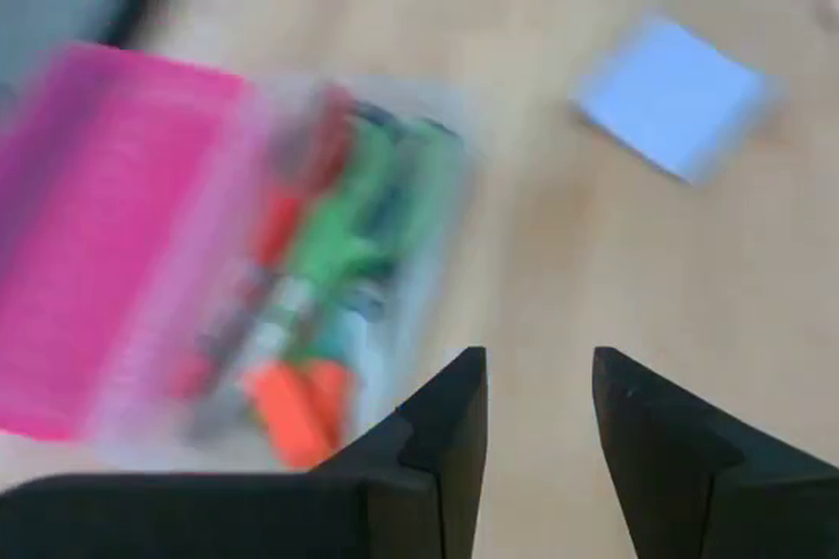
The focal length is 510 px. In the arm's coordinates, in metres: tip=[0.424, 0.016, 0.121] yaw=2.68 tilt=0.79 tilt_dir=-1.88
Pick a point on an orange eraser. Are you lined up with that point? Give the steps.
Orange eraser: pixel (297, 434)
Going straight down, the gripper lands at: (562, 442)
Offset right in the picture ≈ -0.114 m
Offset up in the picture ≈ 0.002 m
Picture right, in the arm's axes = (cos(yaw), sin(yaw)) = (cos(2.68), sin(2.68)) = (-0.895, 0.445)
Picture up, in the arm's axes = (-sin(yaw), cos(yaw)) = (-0.445, -0.895)
Move = offset right · picture right + offset up · picture up = -0.114 · (-0.895, 0.445) + 0.002 · (-0.445, -0.895) = (0.101, -0.053) m
New position = tip + move = (0.424, 0.016) + (0.101, -0.053) = (0.525, -0.037) m
Length of the move = √(0.101² + (-0.053)²) = 0.114 m
Lined up (within 0.02 m)? 0.114 ≥ 0.02, so no
